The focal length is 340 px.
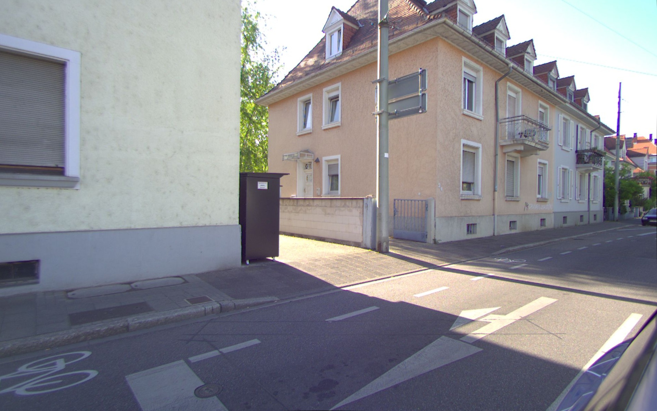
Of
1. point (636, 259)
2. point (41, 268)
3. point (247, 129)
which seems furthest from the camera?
point (247, 129)

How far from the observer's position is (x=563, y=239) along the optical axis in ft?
47.3

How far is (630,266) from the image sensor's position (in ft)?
27.3

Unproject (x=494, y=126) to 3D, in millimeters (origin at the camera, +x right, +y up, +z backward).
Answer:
(7489, 3155, -14941)

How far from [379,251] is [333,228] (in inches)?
88.3

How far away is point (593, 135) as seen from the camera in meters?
25.4

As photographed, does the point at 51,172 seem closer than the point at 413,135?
Yes

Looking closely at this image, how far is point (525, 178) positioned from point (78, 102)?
18504mm

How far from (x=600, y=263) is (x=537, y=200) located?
10927mm

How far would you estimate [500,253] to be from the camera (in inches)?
410

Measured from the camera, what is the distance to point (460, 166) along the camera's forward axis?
13.1 metres

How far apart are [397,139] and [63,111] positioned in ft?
35.2

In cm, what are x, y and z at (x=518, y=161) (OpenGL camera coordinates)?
(972, 192, -1702)

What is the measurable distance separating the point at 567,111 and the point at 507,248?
1581 centimetres

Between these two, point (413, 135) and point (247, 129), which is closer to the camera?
point (413, 135)

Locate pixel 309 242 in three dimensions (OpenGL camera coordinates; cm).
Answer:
(-46, -126, -1089)

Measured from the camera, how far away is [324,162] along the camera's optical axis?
16.9 metres

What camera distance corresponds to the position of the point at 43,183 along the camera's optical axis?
5.09m

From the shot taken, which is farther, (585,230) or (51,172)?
(585,230)

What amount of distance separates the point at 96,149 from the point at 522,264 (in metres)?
9.52

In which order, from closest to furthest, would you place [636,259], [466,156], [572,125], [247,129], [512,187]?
[636,259]
[466,156]
[512,187]
[572,125]
[247,129]

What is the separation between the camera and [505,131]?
608 inches

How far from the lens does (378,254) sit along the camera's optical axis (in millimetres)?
9087
